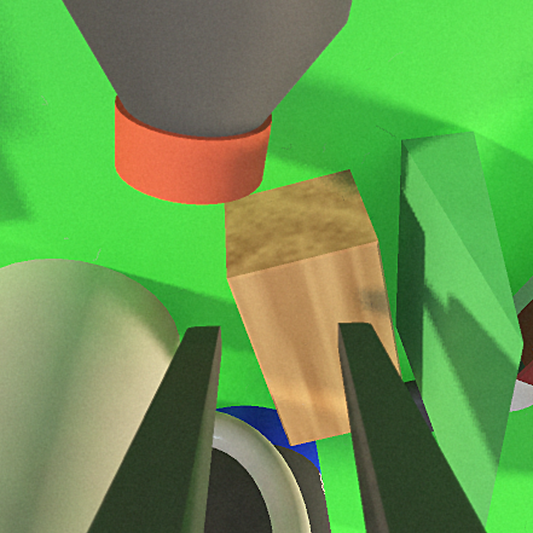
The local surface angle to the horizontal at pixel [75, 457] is 90°.
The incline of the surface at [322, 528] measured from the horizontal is 89°.
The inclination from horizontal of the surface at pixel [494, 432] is 90°.
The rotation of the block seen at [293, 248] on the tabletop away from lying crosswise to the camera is 76°.
